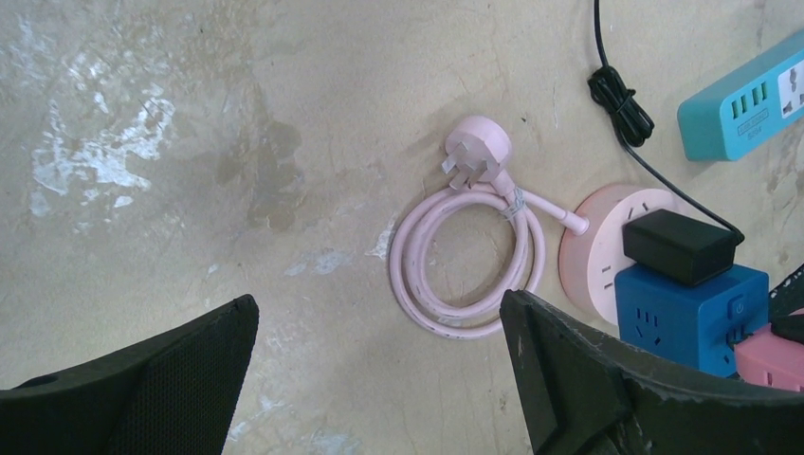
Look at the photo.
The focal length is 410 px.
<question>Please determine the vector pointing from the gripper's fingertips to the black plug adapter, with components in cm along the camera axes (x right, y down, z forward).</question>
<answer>16.6, -1.5, 8.5</answer>
